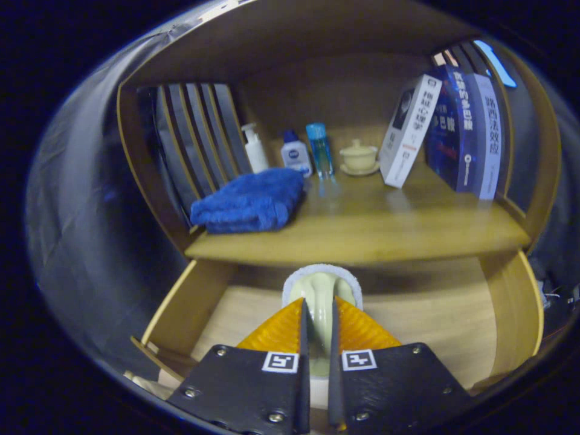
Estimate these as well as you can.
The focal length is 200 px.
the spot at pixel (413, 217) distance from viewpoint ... 22.8 centimetres
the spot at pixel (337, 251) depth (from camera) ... 21.9 centimetres
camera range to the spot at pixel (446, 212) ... 21.2 centimetres
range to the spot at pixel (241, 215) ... 28.1 centimetres
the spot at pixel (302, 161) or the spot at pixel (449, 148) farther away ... the spot at pixel (302, 161)
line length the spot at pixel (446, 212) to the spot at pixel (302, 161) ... 32.7 centimetres
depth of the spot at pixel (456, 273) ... 23.0 centimetres
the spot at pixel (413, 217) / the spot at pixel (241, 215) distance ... 24.0 centimetres
